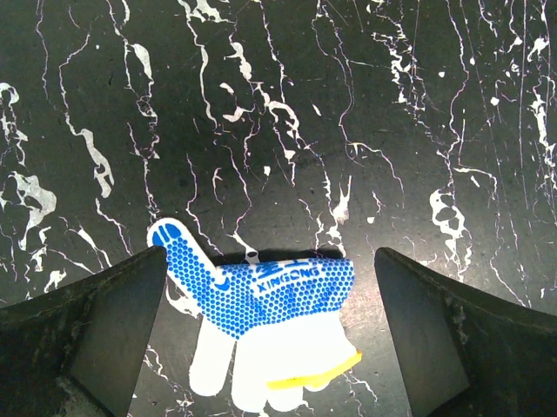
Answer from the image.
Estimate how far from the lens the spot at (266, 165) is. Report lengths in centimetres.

26 cm.

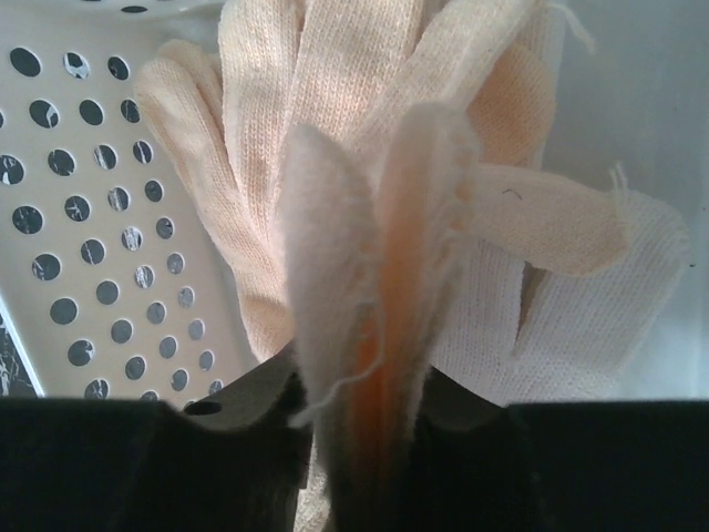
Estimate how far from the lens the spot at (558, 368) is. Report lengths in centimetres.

13 cm.

